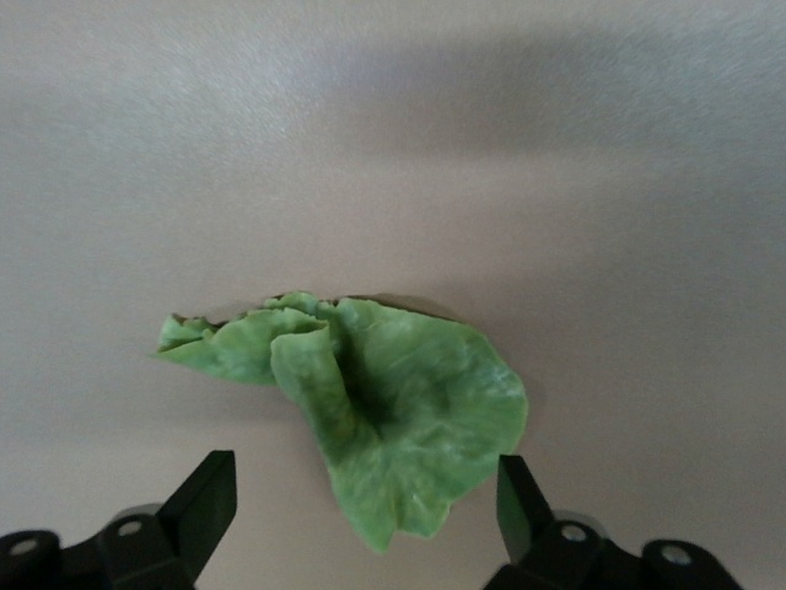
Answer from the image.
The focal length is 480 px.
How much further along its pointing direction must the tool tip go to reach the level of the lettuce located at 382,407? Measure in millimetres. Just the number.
25
